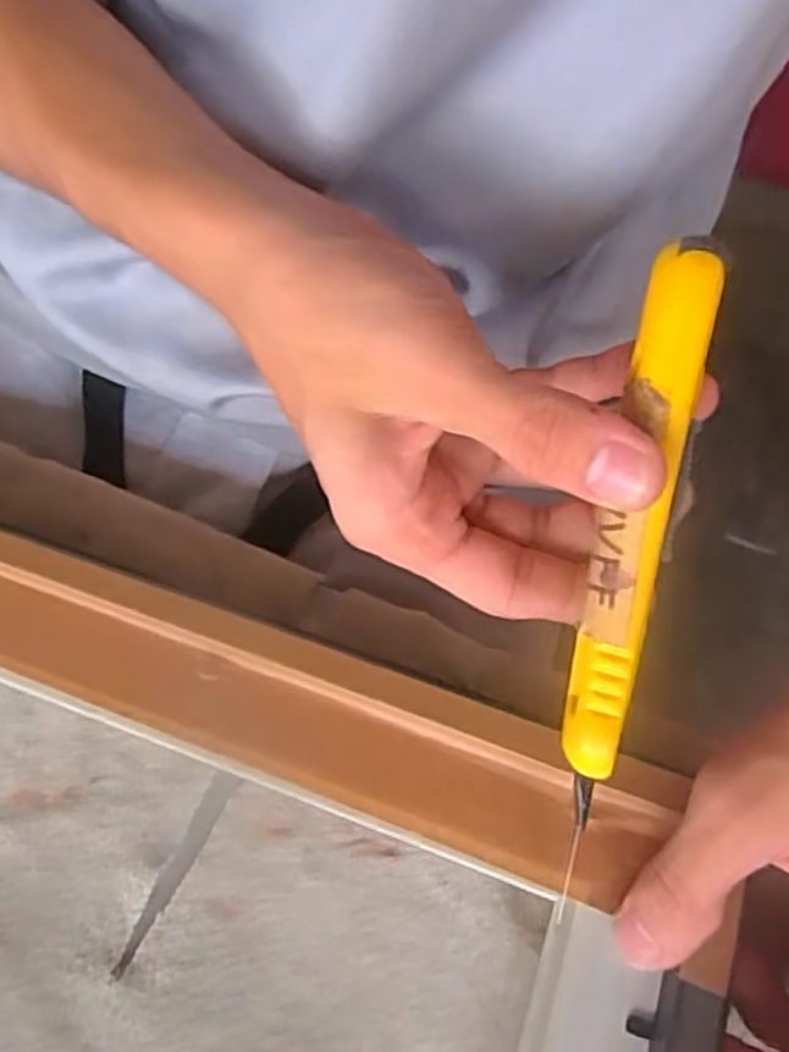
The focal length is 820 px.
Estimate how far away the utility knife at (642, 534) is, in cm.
19.0
